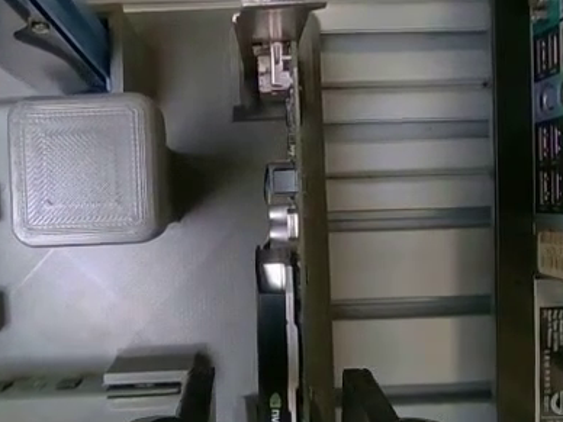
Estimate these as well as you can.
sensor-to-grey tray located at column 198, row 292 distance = 24.5 cm
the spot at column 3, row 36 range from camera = 15.4 cm
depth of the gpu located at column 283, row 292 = 17.4 cm
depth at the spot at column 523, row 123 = 24.0 cm
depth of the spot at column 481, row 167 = 26.0 cm
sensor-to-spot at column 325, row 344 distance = 25.3 cm
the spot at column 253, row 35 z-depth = 15.6 cm
